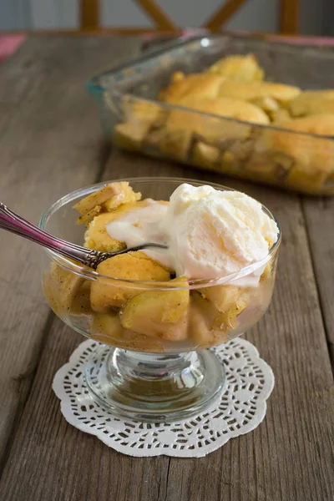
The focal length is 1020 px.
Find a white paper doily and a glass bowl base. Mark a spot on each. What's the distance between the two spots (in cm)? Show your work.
White paper doily: at (174, 434), depth ≈ 45.1 cm
Glass bowl base: at (155, 383), depth ≈ 48.0 cm
Offset across the image ≈ 2.1 cm
Depth offset = 48.0 - 45.1 = 2.9 cm
Total distance = √(offset across the image² + depth offset²) = √(2.1² + 2.9²) = 3.6 cm
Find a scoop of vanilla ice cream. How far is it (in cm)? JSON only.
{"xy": [215, 231], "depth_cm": 43.7}
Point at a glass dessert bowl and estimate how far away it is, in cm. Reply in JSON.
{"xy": [150, 304], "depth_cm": 42.1}
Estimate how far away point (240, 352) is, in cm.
50.9
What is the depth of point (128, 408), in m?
0.47
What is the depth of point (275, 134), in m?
0.66
